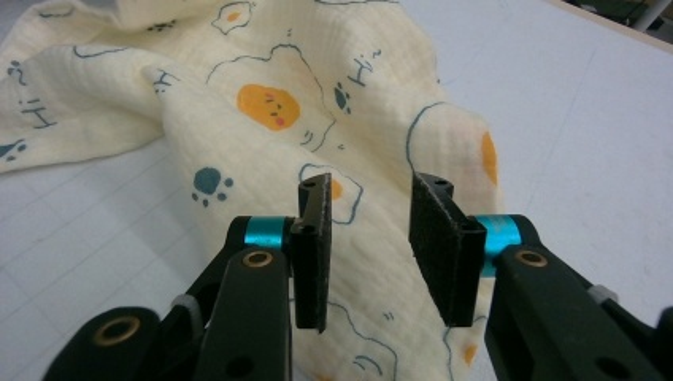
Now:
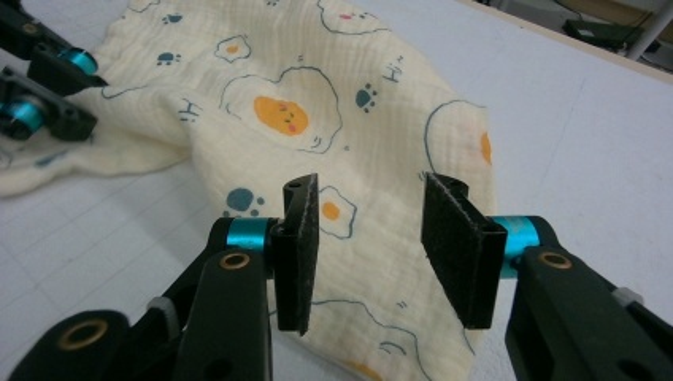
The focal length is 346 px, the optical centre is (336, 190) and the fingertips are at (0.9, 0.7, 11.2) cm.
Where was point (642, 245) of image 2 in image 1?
[650, 226]
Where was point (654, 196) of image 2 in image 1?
[664, 174]
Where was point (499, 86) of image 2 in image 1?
[504, 58]
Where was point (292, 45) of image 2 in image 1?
[284, 15]
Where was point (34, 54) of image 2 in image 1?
out of view
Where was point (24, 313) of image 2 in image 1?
out of view
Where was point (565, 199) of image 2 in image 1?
[573, 178]
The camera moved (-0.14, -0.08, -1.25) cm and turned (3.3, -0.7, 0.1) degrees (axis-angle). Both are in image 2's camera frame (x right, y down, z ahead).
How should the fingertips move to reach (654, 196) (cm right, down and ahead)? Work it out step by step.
Match in image 1: (664, 174)
Lens distortion: small
Corrected for the turn = (664, 174) rotated by (-3.3, 0.7, -0.1) degrees = (672, 193)
Parallax in x = 672 - 654 = 18 px
Pixels from centre = 672 - 336 = 336 px
Depth = (focal length * move right - pixels from centre * move ahead) / parallax = (346 * (-0.14) - 336 * (-1.25)) / 18 = (-48.44 - (-420)) / 18 = 371.56 / 18 = 20.6 cm
Right of the camera: about 19.1 cm
Down from the camera: about 0.4 cm
From the fingertips = (right, down, depth) - fingertips = (19.1, 0.4, 20.6) - (0.9, 0.7, 11.2) = (18.2, -0.3, 9.4) cm
Between the fingers? no
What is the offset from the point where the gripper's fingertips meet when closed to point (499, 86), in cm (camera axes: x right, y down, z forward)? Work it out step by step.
Match in image 1: (504, 58)
Lens distortion: small
Corrected for the turn = (504, 58) rotated by (-3.3, 0.7, -0.1) degrees = (506, 79)
Parallax in x = 506 - 499 = 7 px, too small to triangulate
Depth: about 26.4 cm
Right of the camera = (x - centre x) * depth / focal length = (499 - 336) * 26.4 / 346 = 12.4 cm
Down from the camera = (y - centre y) * depth / focal length = (86 - 190) * 26.4 / 346 = -7.9 cm
From the fingertips = (right, down, depth) - fingertips = (12.4, -7.9, 26.4) - (0.9, 0.7, 11.2) = (11.5, -8.6, 15.2) cm
Between the fingers? no
